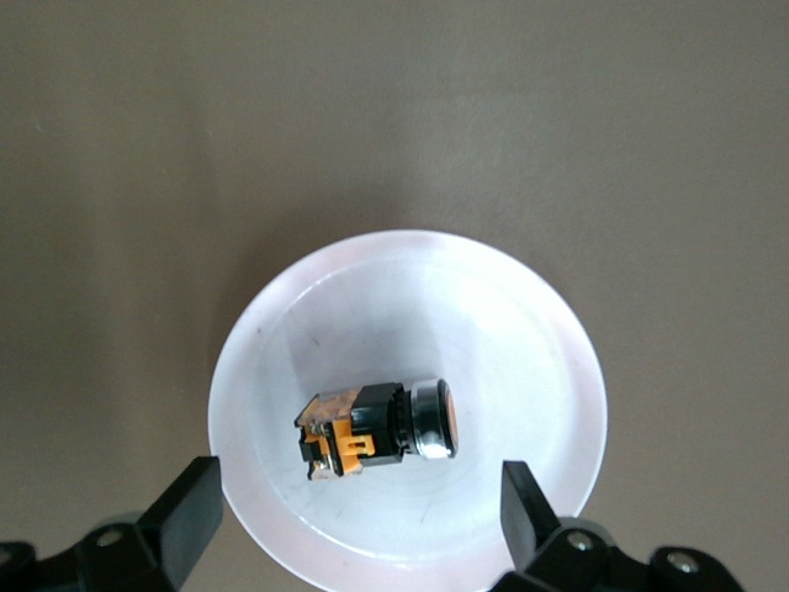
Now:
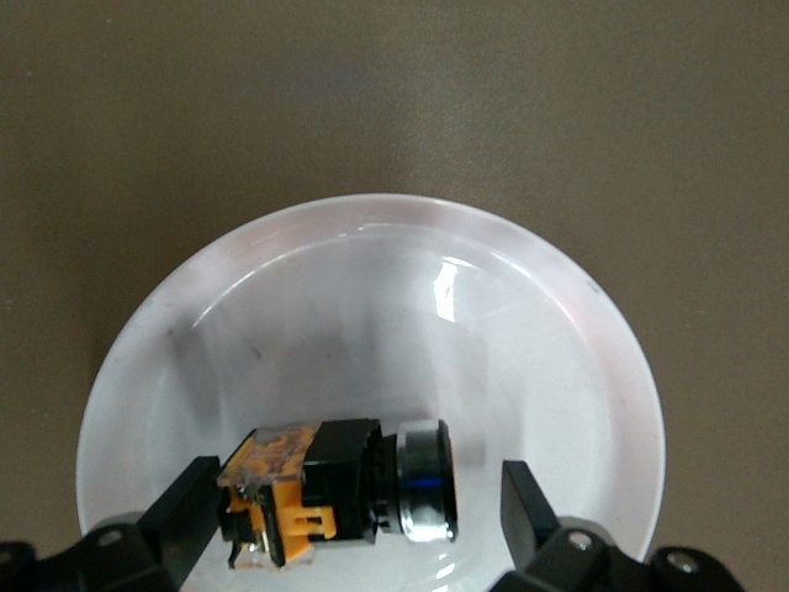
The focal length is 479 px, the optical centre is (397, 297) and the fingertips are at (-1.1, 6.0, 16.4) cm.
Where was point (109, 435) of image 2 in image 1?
[224, 400]
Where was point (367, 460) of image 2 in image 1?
[392, 407]
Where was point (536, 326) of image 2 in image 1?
[510, 312]
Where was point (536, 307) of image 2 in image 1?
[510, 301]
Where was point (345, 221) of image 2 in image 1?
[370, 249]
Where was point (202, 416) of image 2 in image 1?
[283, 385]
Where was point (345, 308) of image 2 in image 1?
[374, 308]
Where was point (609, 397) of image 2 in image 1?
[567, 361]
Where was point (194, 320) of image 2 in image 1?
[274, 321]
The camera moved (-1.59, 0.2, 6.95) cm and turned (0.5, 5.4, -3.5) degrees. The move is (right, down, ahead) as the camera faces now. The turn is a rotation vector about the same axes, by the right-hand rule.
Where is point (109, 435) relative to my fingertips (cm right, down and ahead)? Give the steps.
Same point in image 1: (224, 400)
Lens distortion: small
With the camera's turn undone = (224, 400) rotated by (-0.5, -5.4, 3.5) degrees = (164, 396)
Parallax in x = 164 − 109 = 55 px
Pixels from centre = 164 − 397 = -233 px
Depth = (focal length × move right − pixels from centre × move ahead) / parallax = (479 × (-1.59) − (-233) × 6.95) / 55 = (-761.61 − (-1619.35)) / 55 = 857.74 / 55 = 15.6 cm
Right of the camera ≈ -9.5 cm
Down from the camera ≈ 4.6 cm
From the fingertips = (right, down, depth) − fingertips = (-9.5, 4.6, 15.6) − (-1.1, 6.0, 16.4) = (-8.4, -1.4, -0.8) cm
Is that point where the fingertips would close? no
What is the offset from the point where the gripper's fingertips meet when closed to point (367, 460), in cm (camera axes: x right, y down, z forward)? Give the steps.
Same point in image 1: (392, 407)
Lens distortion: small
With the camera's turn undone = (392, 407) rotated by (-0.5, -5.4, 3.5) degrees = (340, 410)
Parallax in y = 410 − 460 = -50 px
Pixels from centre = 410 − 297 = 113 px
Depth = (focal length × move down − pixels from centre × move ahead) / parallax = (479 × 0.2 − 113 × 6.95) / (-50) = (95.8 − 785.35) / (-50) = -689.55 / (-50) = 13.8 cm
Right of the camera = (x − centre x) × depth / focal length = (367 − 397) × 13.8 / 479 = -0.9 cm
Down from the camera = (y − centre y) × depth / focal length = (460 − 297) × 13.8 / 479 = 4.7 cm
From the fingertips = (right, down, depth) − fingertips = (-0.9, 4.7, 13.8) − (-1.1, 6.0, 16.4) = (0.2, -1.3, -2.6) cm
Is that point where the fingertips would close? maybe
